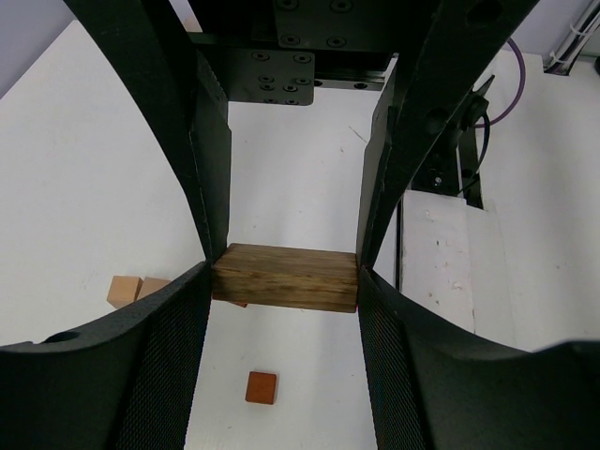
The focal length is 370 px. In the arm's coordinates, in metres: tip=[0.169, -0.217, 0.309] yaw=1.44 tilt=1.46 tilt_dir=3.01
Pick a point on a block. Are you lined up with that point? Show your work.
Block: pixel (253, 274)
Spot straight below the gripper: (284, 270)
Gap right in the image ~ -0.012 m
Gap up in the image ~ -0.003 m
Image right, in the arm's axes = (cos(yaw), sin(yaw)) = (cos(1.44), sin(1.44)) = (0.130, 0.991)
Image up, in the arm's axes = (-sin(yaw), cos(yaw)) = (-0.991, 0.130)
Move = gap right * image right + gap up * image up = -0.012 * (0.130, 0.991) + (-0.003) * (-0.991, 0.130) = (0.001, -0.012) m
Target = tip + move = (0.169, -0.217) + (0.001, -0.012) = (0.170, -0.229) m
Distance to move = sqrt(0.001**2 + (-0.012)**2) = 0.012 m
Lined up (within 0.02 m)? 0.012 < 0.02, so yes
